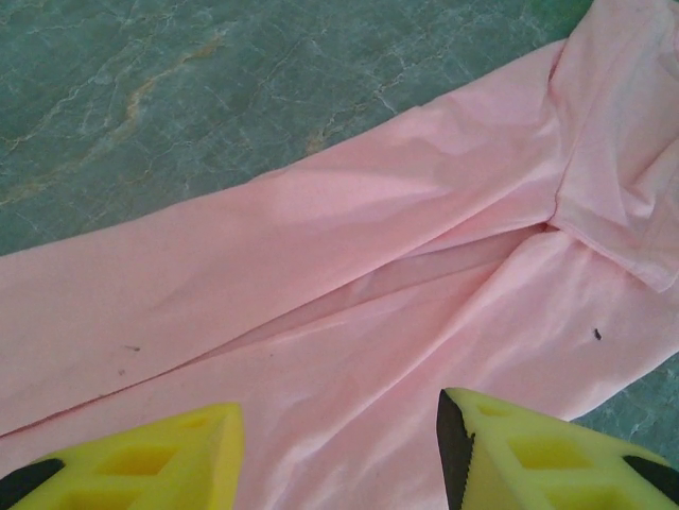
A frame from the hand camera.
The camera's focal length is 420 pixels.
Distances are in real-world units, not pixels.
The estimated distance from pixel (454, 491) to pixel (674, 131) is 353 mm.
Looking at pixel (454, 491) and pixel (76, 140), what sits nearer the lens is pixel (454, 491).
From the viewpoint, pixel (516, 214) is farther than pixel (35, 332) by approximately 48 mm.
Taking depth into account, pixel (516, 214) and pixel (438, 386) are 116 mm apart.
Pixel (136, 438) lies at roughly 73 mm from the camera.
From where the picture was taken, pixel (438, 386) is about 223 mm away.
In this image, the depth of pixel (674, 131) is roughly 310 mm.
